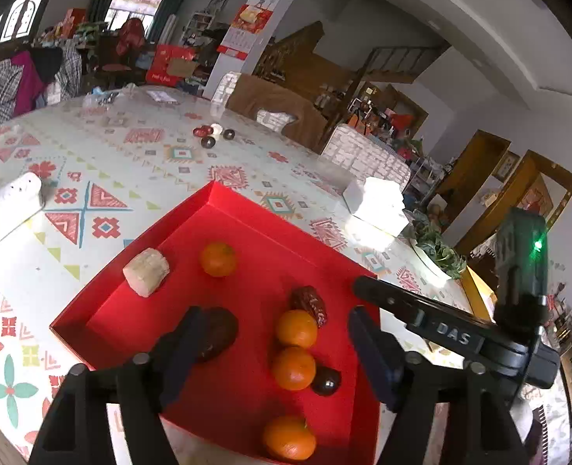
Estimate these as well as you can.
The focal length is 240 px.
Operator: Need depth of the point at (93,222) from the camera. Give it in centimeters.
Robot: Relative to the camera, the point at (93,222) sits at a depth of 18 cm.
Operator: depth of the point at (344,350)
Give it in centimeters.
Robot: From the lens, the point at (344,350) is about 22 cm away.
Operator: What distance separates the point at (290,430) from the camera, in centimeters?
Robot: The point at (290,430) sits 11 cm from the camera.
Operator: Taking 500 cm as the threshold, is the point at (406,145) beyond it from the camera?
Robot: no
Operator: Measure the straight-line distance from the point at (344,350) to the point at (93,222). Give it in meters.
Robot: The straight-line distance between the point at (344,350) and the point at (93,222) is 0.29 m.
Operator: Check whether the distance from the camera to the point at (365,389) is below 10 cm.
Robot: no
